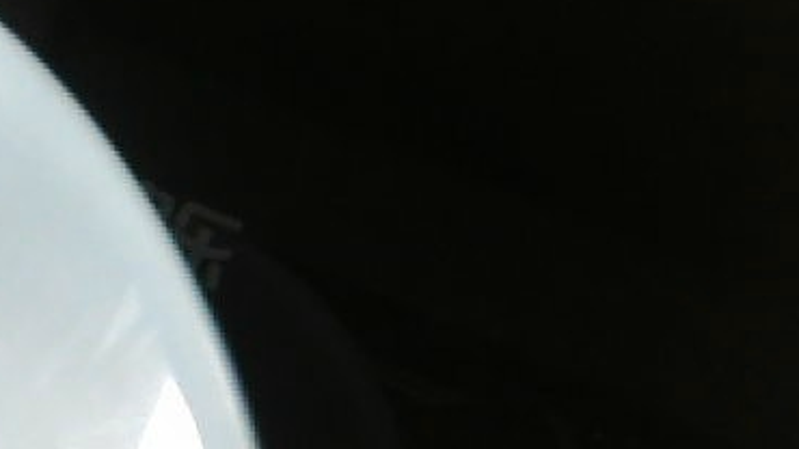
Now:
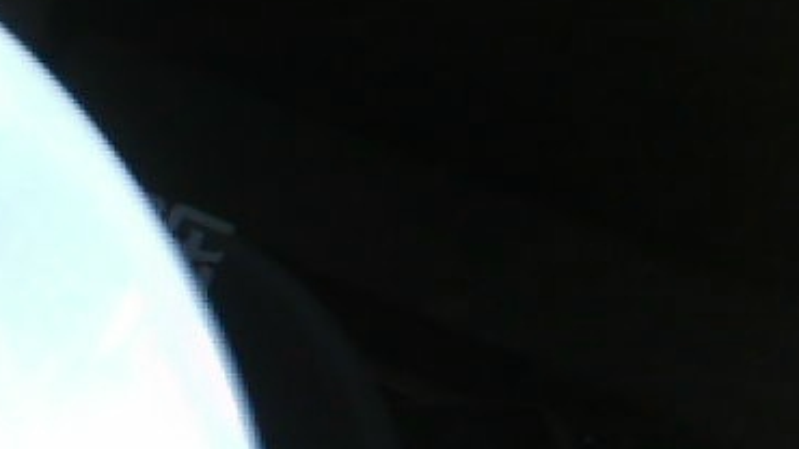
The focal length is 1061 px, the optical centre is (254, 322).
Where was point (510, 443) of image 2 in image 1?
[514, 442]
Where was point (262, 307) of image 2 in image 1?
[266, 305]
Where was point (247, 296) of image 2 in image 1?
[251, 294]
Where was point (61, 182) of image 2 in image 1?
[63, 180]
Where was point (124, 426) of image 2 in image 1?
[125, 423]
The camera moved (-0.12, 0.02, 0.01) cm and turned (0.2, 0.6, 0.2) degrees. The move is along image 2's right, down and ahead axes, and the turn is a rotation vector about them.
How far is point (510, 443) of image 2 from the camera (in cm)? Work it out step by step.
Match in image 1: (514, 442)
Lens distortion: small
With the camera's turn undone = (514, 442) rotated by (-0.2, -0.6, -0.2) degrees = (503, 445)
Disparity in x = 503 - 510 = -7 px, too small to triangulate
Depth ≈ 19.3 cm
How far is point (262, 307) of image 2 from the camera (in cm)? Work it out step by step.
Match in image 1: (266, 305)
Lens distortion: small
With the camera's turn undone = (266, 305) rotated by (-0.2, -0.6, -0.2) degrees = (255, 309)
Disparity in x = 255 - 262 = -7 px, too small to triangulate
Depth ≈ 20.2 cm
